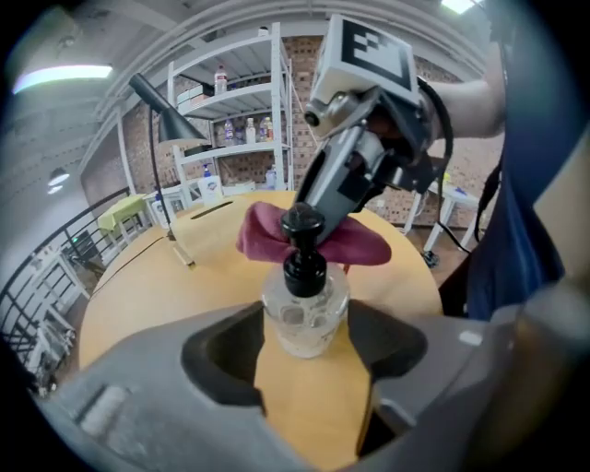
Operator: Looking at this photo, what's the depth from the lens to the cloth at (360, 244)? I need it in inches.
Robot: ~4.6 inches
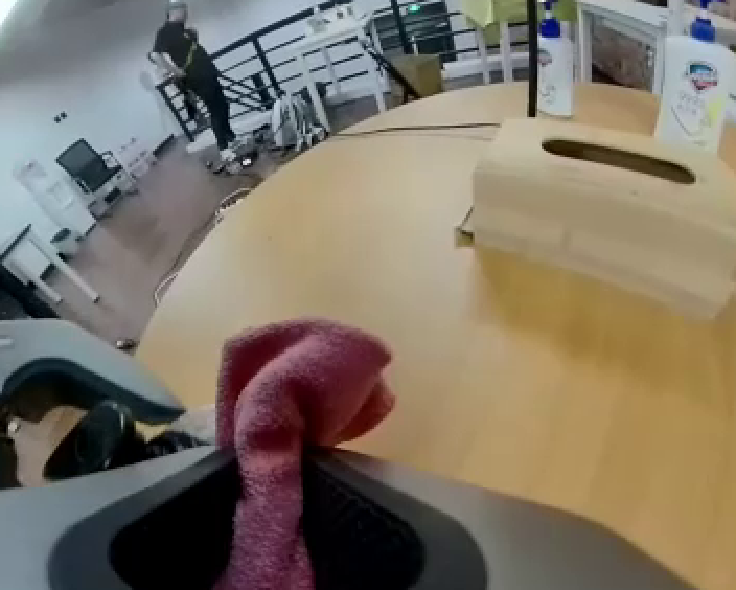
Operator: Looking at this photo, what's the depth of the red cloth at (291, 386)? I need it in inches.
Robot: ~3.7 inches
